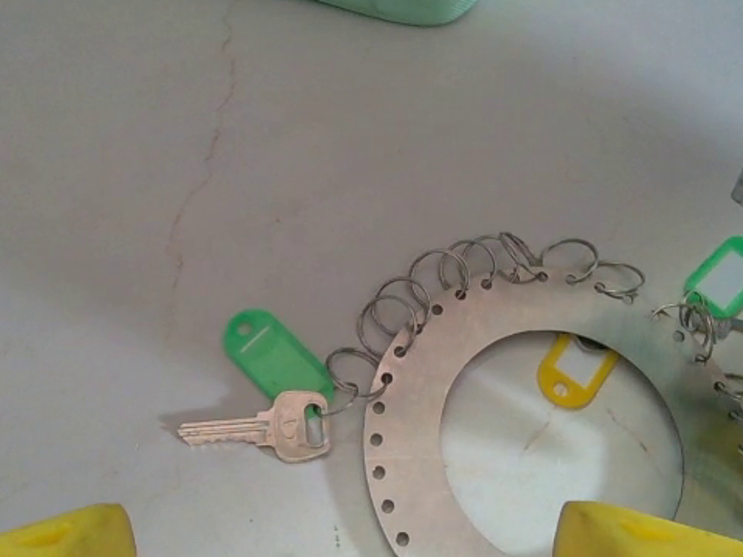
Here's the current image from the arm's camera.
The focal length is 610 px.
[request] Looking through the camera, which side of the pale green key tag at [739, 269] does the yellow tag at [573, 371] sit on, left or right?
[reply] left
[request] Where should a robot be, left or right of the yellow tag at [573, 371], to push it away from the side edge of the picture it's nearest?
[reply] right
